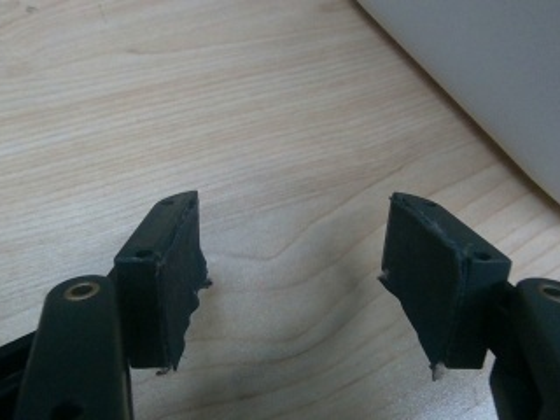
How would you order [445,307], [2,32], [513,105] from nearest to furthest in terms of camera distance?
[445,307]
[513,105]
[2,32]

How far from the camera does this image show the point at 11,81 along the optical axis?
14.6cm

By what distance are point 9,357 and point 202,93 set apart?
0.115 metres

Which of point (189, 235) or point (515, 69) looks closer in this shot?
point (189, 235)

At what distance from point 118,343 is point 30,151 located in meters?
0.109

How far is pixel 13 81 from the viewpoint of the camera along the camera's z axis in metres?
0.146

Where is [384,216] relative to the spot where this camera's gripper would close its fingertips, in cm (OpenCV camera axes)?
(3.1, -0.4, 1.6)

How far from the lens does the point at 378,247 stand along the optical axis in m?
0.123

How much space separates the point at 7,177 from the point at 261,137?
0.090 meters

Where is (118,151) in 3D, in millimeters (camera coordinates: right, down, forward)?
(-59, -21, 134)

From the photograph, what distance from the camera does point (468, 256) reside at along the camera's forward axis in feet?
0.235

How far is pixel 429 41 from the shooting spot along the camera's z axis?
5.73 inches

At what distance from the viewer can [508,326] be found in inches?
2.76

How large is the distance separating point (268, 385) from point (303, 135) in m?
0.086

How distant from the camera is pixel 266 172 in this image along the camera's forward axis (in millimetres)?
134

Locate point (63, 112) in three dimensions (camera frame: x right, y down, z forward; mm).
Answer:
(-83, -37, 140)

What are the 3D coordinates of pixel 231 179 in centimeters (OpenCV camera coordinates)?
(-1.7, -1.1, 13.1)

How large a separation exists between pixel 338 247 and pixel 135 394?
0.236 ft

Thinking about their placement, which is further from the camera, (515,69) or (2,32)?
(2,32)

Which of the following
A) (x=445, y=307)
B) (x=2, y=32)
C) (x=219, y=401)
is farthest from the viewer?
(x=2, y=32)

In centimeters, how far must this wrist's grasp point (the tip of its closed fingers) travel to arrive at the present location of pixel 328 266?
1.7

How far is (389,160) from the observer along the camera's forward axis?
139 millimetres

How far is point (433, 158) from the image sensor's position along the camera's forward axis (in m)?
0.141

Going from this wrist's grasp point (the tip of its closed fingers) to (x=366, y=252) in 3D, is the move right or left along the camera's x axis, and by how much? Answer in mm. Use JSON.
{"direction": "right", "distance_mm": 23}

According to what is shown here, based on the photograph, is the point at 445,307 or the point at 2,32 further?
the point at 2,32

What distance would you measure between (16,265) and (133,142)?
0.056 meters

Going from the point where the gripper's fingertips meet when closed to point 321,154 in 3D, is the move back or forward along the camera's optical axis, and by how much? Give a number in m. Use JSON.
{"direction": "forward", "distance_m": 0.026}
